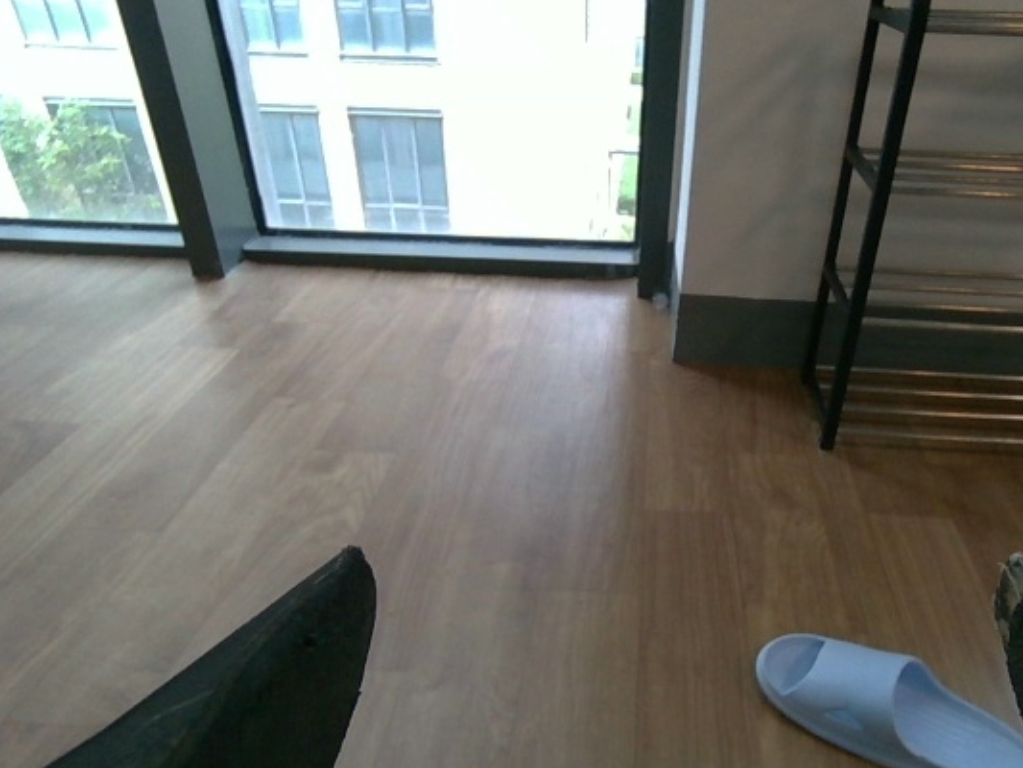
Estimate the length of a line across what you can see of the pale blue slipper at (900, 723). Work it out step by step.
Physical size ≈ 9.1 cm
Endpoints: (883, 764), (926, 667)
Size in the image = √((926 - 883)² + (764 - 667)²) = 106 px
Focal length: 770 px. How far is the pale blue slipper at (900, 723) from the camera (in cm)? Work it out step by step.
Distance = focal length × physical size / size in the image = 770 × 9.1 / 106 = 66.1 cm
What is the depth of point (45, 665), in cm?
71.2
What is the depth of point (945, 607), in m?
0.78
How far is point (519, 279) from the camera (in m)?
1.48
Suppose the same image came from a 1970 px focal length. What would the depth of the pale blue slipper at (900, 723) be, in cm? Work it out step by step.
Distance = focal length × physical size / size in the image = 1970 × 9.1 / 106 = 169.1 cm
